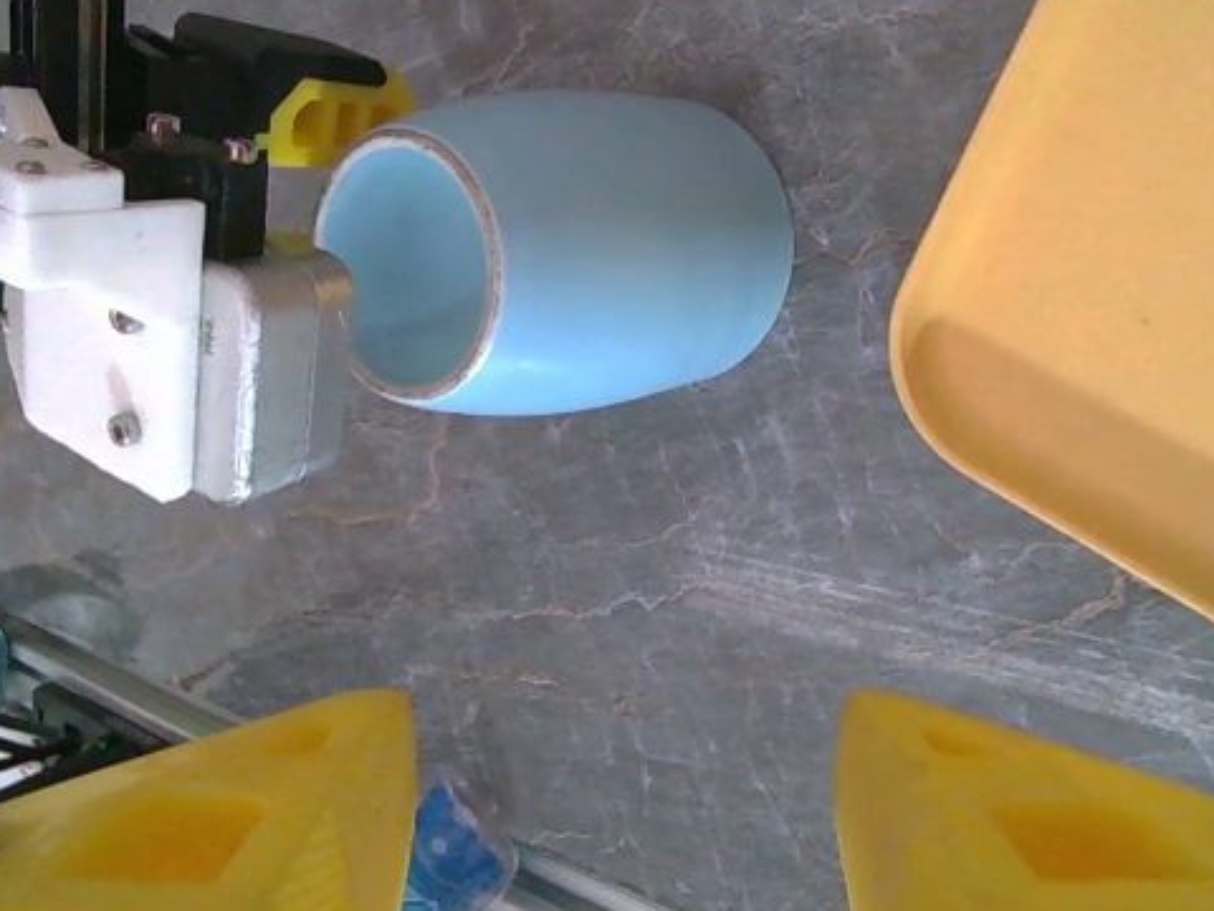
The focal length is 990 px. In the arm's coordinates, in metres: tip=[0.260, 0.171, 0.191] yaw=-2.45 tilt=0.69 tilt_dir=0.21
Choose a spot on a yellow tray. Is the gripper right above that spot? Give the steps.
Yellow tray: at (1157, 327)
Going straight down, the gripper lands at: (1063, 422)
Gap right in the picture ≈ 0.018 m
Gap up in the picture ≈ 0.023 m
Picture right, in the arm's axes = (cos(yaw), sin(yaw)) = (cos(-2.45), sin(-2.45)) = (-0.770, -0.638)
Picture up, in the arm's axes = (-sin(yaw), cos(yaw)) = (0.638, -0.770)
Move = gap right × picture right + gap up × picture up = 0.018 × (-0.770, -0.638) + 0.023 × (0.638, -0.770) = (0.001, -0.029) m
Goal = tip + move = (0.260, 0.171) + (0.001, -0.029) = (0.261, 0.142) m
Distance to move = √(0.001² + (-0.029)²) = 0.029 m
Lined up (within 0.02 m)? 0.029 ≥ 0.02, so no
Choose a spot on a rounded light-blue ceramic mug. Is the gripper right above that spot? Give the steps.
Rounded light-blue ceramic mug: at (555, 251)
Going straight down, the gripper lands at: (1063, 422)
Gap right in the picture ≈ -0.080 m
Gap up in the picture ≈ 0.040 m
Picture right, in the arm's axes = (cos(yaw), sin(yaw)) = (cos(-2.45), sin(-2.45)) = (-0.770, -0.638)
Picture up, in the arm's axes = (-sin(yaw), cos(yaw)) = (0.638, -0.770)
Move = gap right × picture right + gap up × picture up = -0.080 × (-0.770, -0.638) + 0.040 × (0.638, -0.770) = (0.087, 0.020) m
Goal = tip + move = (0.260, 0.171) + (0.087, 0.020) = (0.347, 0.191) m
Distance to move = √(0.087² + 0.020²) = 0.089 m
Lined up (within 0.02 m)? 0.089 ≥ 0.02, so no
